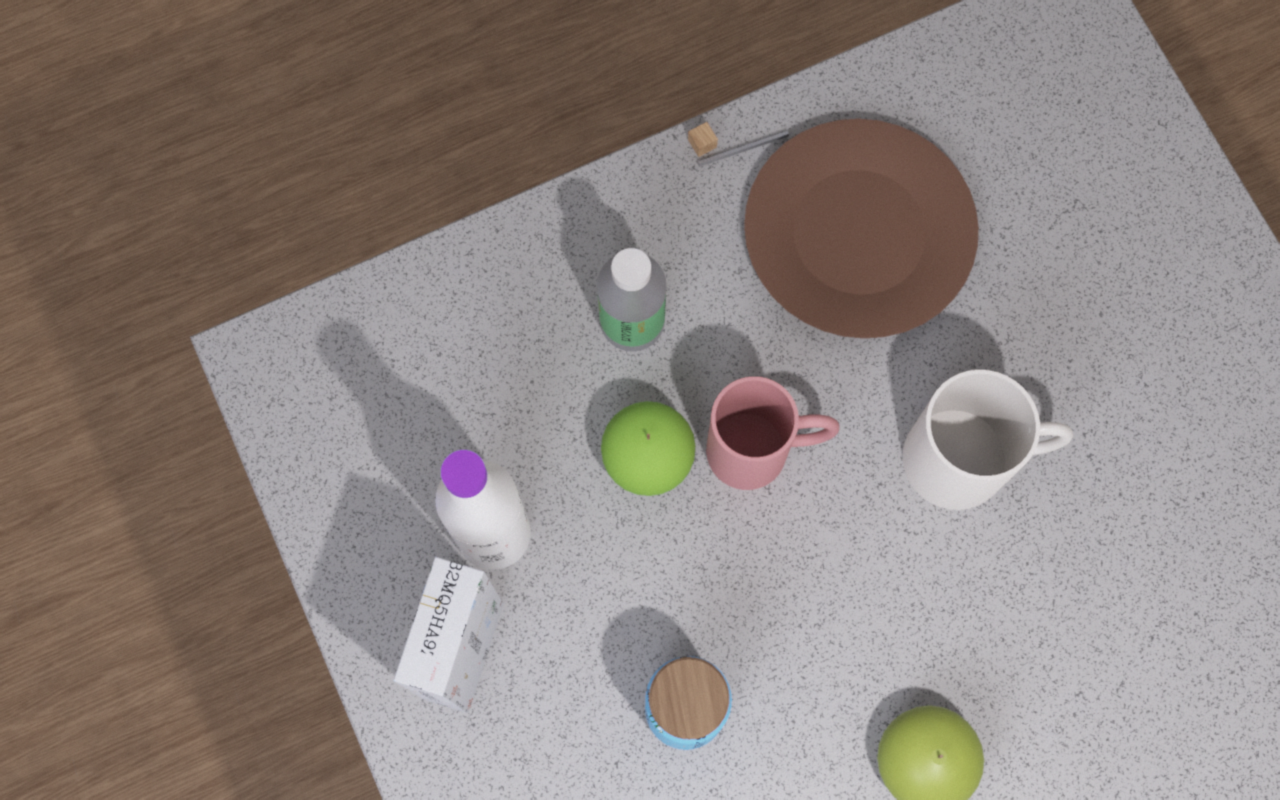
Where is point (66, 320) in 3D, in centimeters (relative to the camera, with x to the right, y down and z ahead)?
(-78.5, -10.9, 222.3)

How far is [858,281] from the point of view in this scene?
4.484 feet

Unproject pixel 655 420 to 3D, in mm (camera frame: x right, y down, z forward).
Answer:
(12, 16, 1270)

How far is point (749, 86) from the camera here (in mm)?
2311

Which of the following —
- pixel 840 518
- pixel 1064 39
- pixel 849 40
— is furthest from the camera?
pixel 849 40

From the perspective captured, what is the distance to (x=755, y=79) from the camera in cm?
231.4

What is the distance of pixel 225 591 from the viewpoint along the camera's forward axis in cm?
212.6

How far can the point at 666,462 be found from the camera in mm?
1265

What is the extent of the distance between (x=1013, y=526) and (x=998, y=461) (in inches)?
2.13

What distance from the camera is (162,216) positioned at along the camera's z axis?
2.26 m

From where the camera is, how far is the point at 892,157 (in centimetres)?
138.9

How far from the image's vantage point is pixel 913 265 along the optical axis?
1.37 metres

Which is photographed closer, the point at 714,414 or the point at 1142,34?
the point at 714,414

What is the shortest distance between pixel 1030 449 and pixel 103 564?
1368mm

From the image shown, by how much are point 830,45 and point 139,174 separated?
3.266 ft

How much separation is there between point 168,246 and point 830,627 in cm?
131.0

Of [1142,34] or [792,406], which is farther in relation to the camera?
[1142,34]
